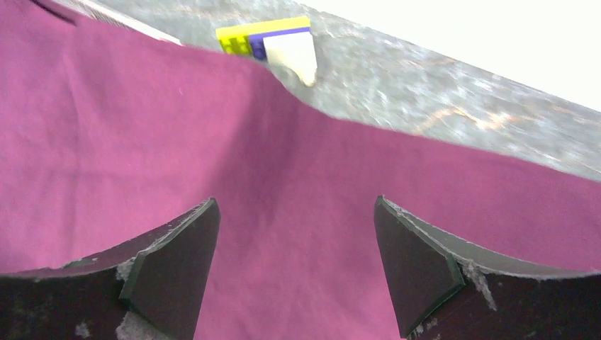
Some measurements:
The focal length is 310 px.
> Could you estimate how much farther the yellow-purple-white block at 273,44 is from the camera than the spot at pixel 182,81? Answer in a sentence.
Compared with the spot at pixel 182,81, the yellow-purple-white block at 273,44 is farther from the lens by 4.2 cm.
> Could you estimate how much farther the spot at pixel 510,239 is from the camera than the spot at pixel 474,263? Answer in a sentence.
Compared with the spot at pixel 474,263, the spot at pixel 510,239 is farther from the lens by 21.9 cm.
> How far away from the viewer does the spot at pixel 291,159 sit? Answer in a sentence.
From where the picture was taken, the spot at pixel 291,159 is about 31.5 cm away.
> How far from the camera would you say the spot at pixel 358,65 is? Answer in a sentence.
The depth at the spot at pixel 358,65 is 33.6 cm.
